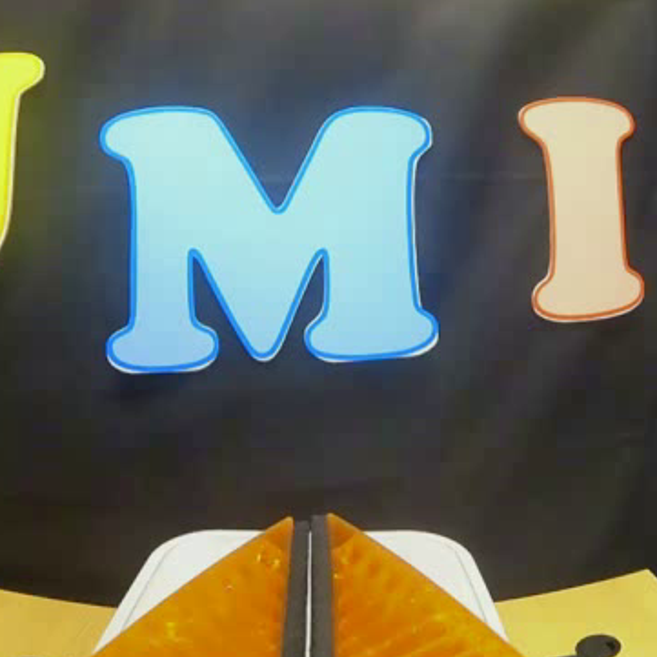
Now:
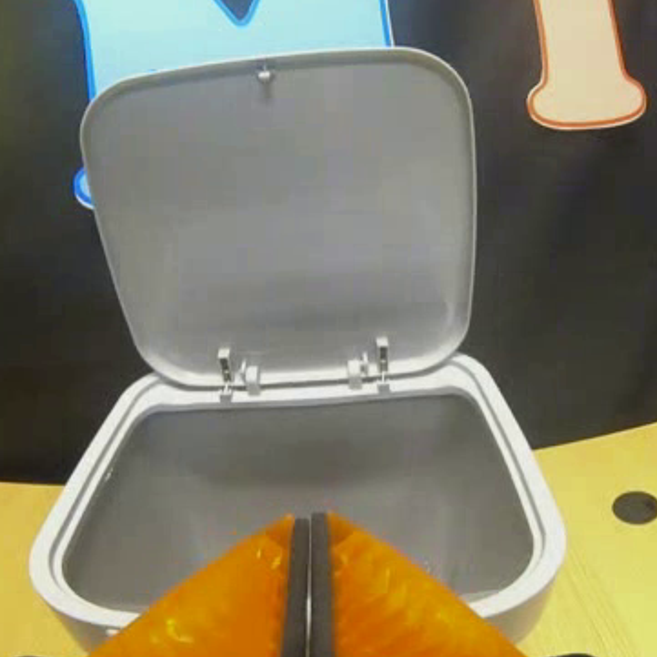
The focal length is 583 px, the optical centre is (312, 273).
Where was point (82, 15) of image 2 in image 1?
[132, 183]
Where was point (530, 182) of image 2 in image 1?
[525, 372]
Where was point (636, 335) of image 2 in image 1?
[611, 503]
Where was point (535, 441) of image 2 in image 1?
[503, 597]
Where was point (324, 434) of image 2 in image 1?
hidden
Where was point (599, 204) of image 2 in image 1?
[588, 387]
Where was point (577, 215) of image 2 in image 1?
[566, 397]
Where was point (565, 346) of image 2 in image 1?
[543, 514]
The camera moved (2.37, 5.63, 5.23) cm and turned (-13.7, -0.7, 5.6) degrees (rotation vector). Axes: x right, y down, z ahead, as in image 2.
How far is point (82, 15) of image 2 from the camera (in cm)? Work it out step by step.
In image 1: (132, 183)
Lens distortion: too large to triangulate
Estimated depth ≈ 46.2 cm
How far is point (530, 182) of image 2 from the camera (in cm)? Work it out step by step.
In image 1: (525, 372)
Lens distortion: too large to triangulate
Estimated depth ≈ 58.3 cm
